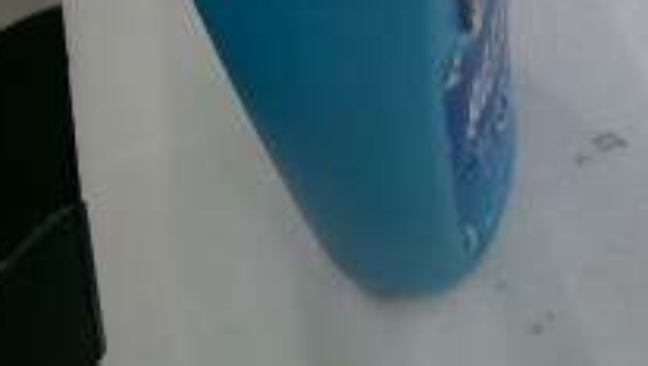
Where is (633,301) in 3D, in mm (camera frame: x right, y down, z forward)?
(82, 31, 176)

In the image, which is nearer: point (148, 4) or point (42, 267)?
point (42, 267)

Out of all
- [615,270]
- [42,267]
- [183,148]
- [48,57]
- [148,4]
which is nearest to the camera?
[42,267]

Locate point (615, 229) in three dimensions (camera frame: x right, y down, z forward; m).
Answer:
(0.081, 0.013, 0.187)

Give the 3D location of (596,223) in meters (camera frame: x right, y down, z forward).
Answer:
(0.077, 0.011, 0.188)

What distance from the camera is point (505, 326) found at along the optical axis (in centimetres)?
18.1

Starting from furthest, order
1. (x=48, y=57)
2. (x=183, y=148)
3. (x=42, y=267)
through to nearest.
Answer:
(x=48, y=57) → (x=183, y=148) → (x=42, y=267)

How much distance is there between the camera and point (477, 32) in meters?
0.112

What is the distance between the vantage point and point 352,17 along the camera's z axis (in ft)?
0.310

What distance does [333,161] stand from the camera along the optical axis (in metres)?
0.126

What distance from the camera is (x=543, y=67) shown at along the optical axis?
216mm

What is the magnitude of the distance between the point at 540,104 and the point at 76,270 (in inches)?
6.20

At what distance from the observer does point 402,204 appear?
0.454ft

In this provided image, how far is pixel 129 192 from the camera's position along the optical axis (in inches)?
9.04

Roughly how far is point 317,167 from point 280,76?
0.087 feet

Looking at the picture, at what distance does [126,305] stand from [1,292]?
0.139 meters

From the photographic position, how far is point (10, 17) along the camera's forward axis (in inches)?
49.81

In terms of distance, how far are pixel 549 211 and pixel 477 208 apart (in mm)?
44

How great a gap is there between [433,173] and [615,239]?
83 mm

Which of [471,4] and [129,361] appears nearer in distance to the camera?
[471,4]

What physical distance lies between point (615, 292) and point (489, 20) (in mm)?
97

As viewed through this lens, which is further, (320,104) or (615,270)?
(615,270)

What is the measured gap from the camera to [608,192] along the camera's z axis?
0.192m
